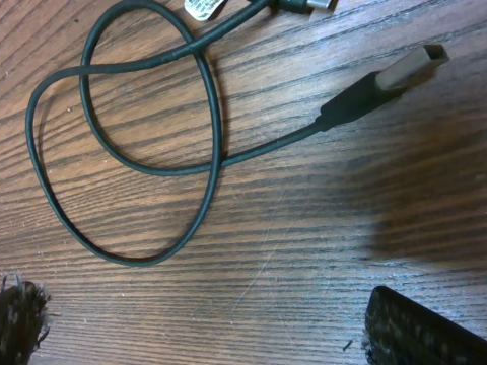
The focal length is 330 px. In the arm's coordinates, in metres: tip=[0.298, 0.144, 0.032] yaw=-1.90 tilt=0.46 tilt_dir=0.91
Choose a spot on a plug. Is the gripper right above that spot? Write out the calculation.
Plug: at (385, 85)
Going straight down, the gripper lands at: (254, 242)
Gap right in the image ~ 0.038 m
Gap up in the image ~ 0.059 m
Image right, in the arm's axes = (cos(yaw), sin(yaw)) = (cos(-1.90), sin(-1.90)) = (-0.323, -0.946)
Image up, in the arm's axes = (-sin(yaw), cos(yaw)) = (0.946, -0.323)
Move = gap right * image right + gap up * image up = 0.038 * (-0.323, -0.946) + 0.059 * (0.946, -0.323) = (0.044, -0.055) m
Target = tip + move = (0.298, 0.144) + (0.044, -0.055) = (0.342, 0.089) m
Distance to move = sqrt(0.044**2 + (-0.055)**2) = 0.070 m
Lined up (within 0.02 m)? 0.070 >= 0.02, so no
